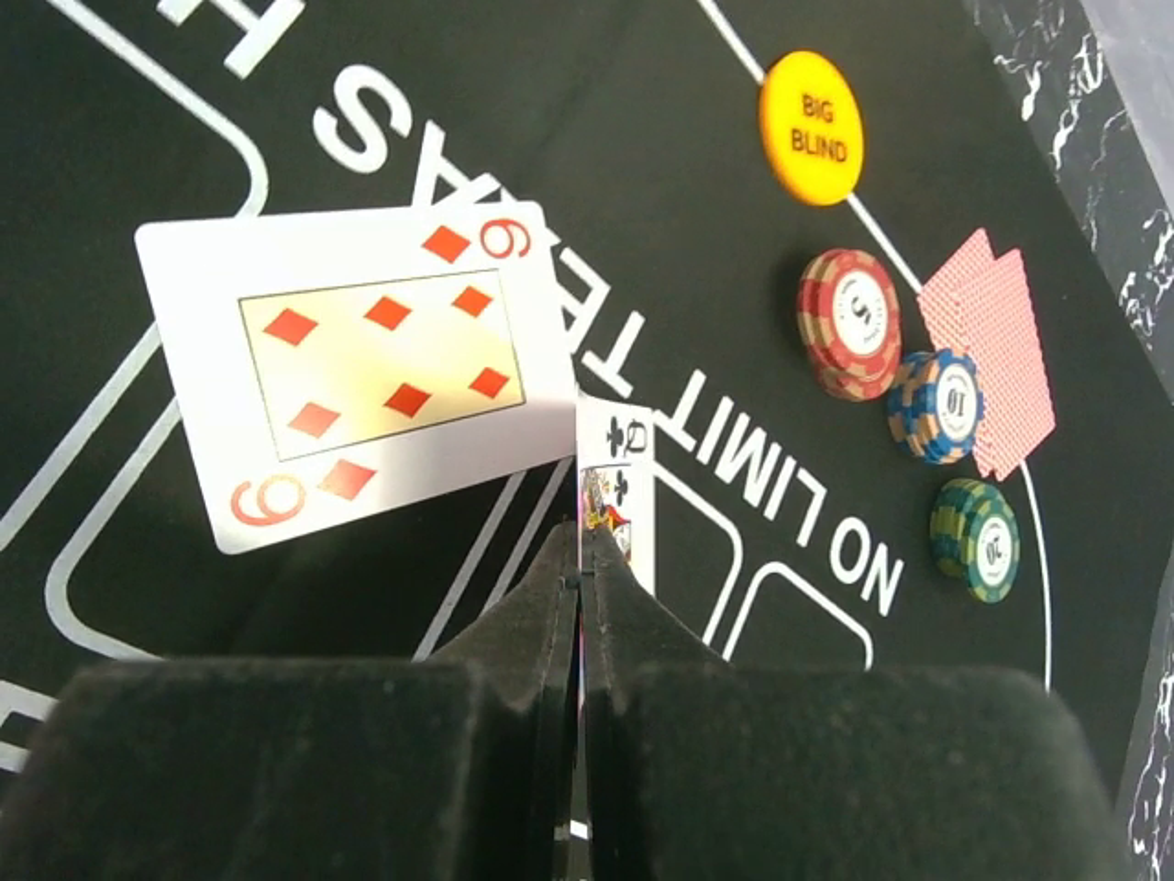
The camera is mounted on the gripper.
(1) Scanning the photo from top to bottom, which of the card at (369, 362) or the yellow disc would you reach last?
Solution: the card
(2) If the camera pans left, does the yellow disc leave the frame later or earlier than whatever is at the centre right now?
Solution: earlier
(3) Which half, bottom or top, does the yellow disc occupy after the frame is given a three-quarter turn anticlockwise?
Solution: bottom
(4) To make 'the yellow disc is ___ the camera than the card at (369, 362)' false, which would you put in the blank, closer to or farther from?
Solution: closer to
